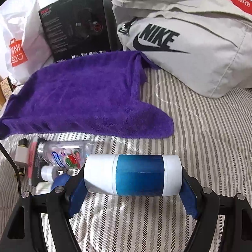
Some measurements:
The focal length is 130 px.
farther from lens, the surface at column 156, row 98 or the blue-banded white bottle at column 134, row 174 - the surface at column 156, row 98
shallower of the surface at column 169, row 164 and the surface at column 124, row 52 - the surface at column 169, row 164
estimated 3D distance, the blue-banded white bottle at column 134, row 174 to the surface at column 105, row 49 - 0.364m
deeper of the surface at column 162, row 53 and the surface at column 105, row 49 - the surface at column 105, row 49
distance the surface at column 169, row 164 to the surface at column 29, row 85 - 0.405m
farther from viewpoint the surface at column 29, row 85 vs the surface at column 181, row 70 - the surface at column 29, row 85
